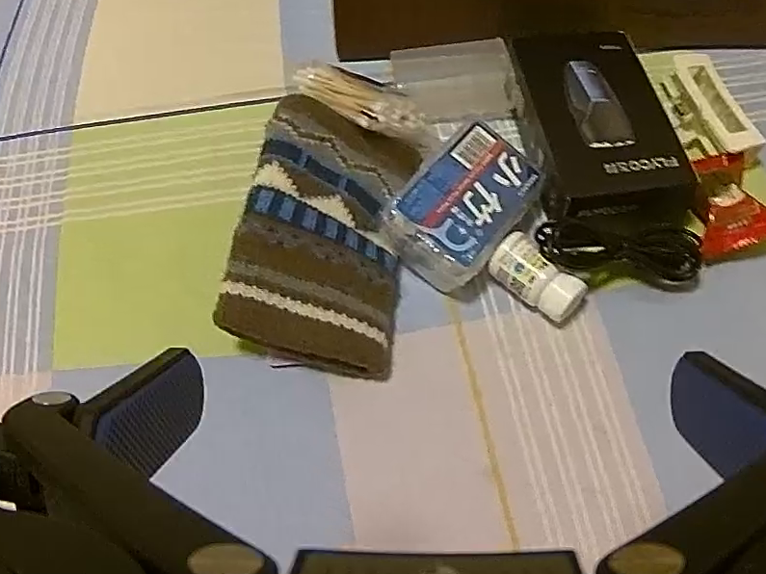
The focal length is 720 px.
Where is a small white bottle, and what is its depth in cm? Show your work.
Position in the image: (516, 264)
Edges: (497, 245), (575, 309)
Size in the image = sqrt((575 - 497)^2 + (309 - 245)^2) = 101 px
Real size ≈ 5.2 cm
Depth = focal length * real size / size in the image = 720 * 5.2 / 101 = 37.1 cm
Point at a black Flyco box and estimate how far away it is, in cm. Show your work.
Position in the image: (597, 125)
Edges: (525, 142), (666, 118)
Size in the image = sqrt((666 - 525)^2 + (142 - 118)^2) = 143 px
Real size ≈ 8.4 cm
Depth = focal length * real size / size in the image = 720 * 8.4 / 143 = 42.3 cm
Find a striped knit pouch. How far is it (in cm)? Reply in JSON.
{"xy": [308, 286], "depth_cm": 33.5}
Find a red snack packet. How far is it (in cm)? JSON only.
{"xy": [742, 221], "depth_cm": 38.2}
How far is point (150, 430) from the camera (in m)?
0.110
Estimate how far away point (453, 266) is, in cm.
35.5
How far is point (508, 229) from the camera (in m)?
0.376
